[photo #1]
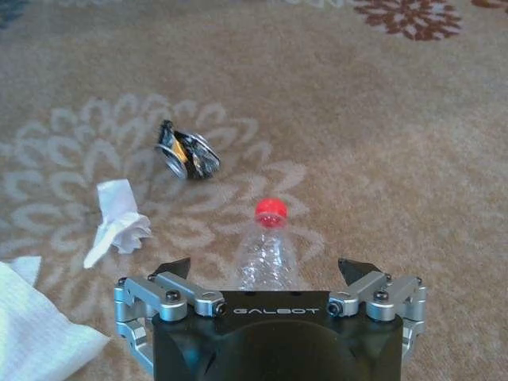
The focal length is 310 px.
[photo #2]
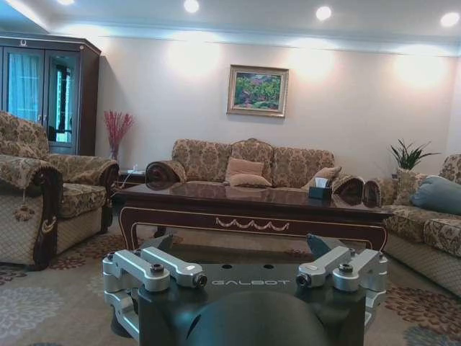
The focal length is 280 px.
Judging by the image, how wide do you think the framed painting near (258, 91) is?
about 789 mm
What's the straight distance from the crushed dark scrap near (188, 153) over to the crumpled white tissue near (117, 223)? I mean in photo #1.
about 102 mm
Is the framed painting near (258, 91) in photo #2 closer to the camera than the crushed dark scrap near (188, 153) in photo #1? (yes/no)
no
